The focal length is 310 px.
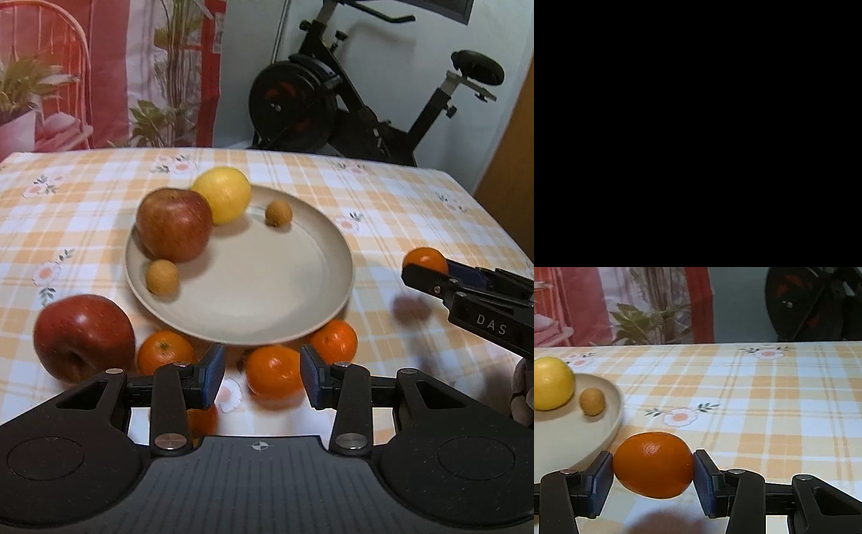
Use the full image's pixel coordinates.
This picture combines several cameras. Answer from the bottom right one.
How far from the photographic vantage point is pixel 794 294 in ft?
4.048

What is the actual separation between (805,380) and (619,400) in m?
0.189

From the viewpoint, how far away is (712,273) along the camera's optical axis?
139.0 centimetres

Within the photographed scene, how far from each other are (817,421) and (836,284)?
1008mm

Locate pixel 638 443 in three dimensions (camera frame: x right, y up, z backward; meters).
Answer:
(-0.026, -0.020, -0.138)

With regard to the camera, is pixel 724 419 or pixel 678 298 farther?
pixel 678 298

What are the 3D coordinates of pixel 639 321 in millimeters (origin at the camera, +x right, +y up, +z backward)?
(-173, 235, -896)

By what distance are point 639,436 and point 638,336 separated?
813 millimetres

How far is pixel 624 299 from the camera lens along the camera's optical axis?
843 mm

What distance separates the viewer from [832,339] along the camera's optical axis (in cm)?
116.2

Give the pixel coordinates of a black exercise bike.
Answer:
[854,293]

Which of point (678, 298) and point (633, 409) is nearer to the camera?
point (633, 409)

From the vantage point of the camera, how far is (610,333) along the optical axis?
2.814 feet

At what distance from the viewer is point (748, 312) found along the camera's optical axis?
4.963 feet

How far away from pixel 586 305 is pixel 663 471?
0.765 metres

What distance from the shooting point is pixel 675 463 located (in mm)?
136

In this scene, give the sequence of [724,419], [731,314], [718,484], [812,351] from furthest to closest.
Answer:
[731,314]
[812,351]
[724,419]
[718,484]

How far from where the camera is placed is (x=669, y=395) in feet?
1.052
